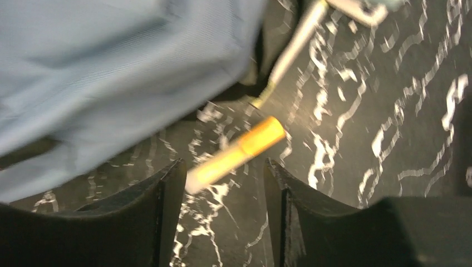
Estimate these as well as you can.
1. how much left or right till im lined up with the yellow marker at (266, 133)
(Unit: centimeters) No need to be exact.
Close to 4 centimeters right.
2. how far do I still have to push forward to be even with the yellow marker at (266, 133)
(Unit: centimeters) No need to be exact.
Approximately 7 centimeters.
